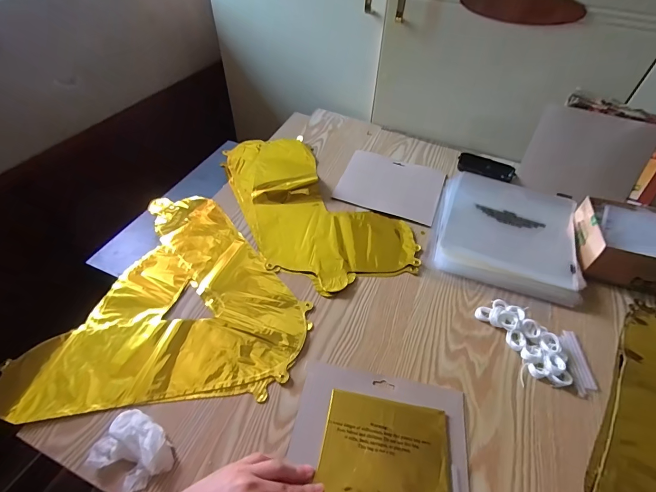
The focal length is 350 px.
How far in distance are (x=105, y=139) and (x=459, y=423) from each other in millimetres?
1026

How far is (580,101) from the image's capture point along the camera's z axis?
63.9cm

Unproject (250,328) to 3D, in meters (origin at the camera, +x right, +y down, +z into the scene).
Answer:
(-0.107, 0.114, 0.477)

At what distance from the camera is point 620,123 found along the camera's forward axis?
618 mm

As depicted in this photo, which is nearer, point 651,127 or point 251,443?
point 251,443

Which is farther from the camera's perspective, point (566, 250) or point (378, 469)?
point (566, 250)

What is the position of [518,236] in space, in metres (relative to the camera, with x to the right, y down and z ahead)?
(0.328, -0.017, 0.596)

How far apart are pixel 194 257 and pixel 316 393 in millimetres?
293

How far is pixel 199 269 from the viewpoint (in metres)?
0.55

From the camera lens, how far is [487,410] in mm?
419

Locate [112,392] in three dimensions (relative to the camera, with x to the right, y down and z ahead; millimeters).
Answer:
(-256, 174, 411)

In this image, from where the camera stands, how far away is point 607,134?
2.076ft

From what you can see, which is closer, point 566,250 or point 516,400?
point 516,400

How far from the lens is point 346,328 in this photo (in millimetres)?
486

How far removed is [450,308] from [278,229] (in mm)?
309

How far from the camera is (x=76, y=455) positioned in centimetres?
37.0

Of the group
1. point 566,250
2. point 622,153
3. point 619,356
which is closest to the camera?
point 619,356

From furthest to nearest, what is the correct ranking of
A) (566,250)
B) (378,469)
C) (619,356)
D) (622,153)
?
(622,153), (566,250), (619,356), (378,469)

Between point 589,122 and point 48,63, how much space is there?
110.8cm

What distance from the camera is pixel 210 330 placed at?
469mm

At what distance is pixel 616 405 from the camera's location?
43.2 cm

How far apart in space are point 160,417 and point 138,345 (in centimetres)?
10.4

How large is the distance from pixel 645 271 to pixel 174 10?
1.30 metres
